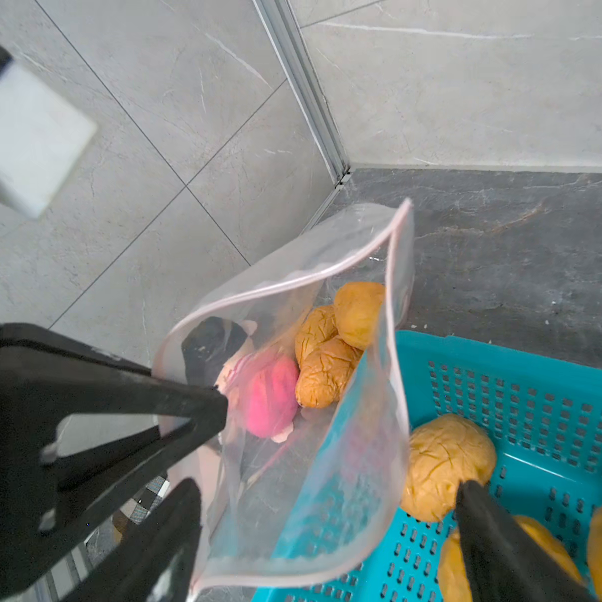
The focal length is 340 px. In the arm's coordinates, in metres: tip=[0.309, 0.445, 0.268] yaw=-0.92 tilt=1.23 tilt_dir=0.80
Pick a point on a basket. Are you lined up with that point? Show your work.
Basket: at (589, 431)
Where the gripper would land if it went straight down: (449, 572)
Gap right in the picture ≈ 0.112 m
Gap up in the picture ≈ 0.068 m
Picture right, in the arm's axes = (cos(yaw), sin(yaw)) = (cos(-0.92), sin(-0.92)) = (0.606, -0.796)
Picture up, in the arm's axes = (-sin(yaw), cos(yaw)) = (0.796, 0.606)
Move = gap right × picture right + gap up × picture up = 0.112 × (0.606, -0.796) + 0.068 × (0.796, 0.606) = (0.122, -0.048) m
Goal = tip + move = (0.309, 0.445) + (0.122, -0.048) = (0.431, 0.397) m
Length of the move = √(0.122² + (-0.048)²) = 0.131 m
Lined up (within 0.02 m)? 0.131 ≥ 0.02, so no
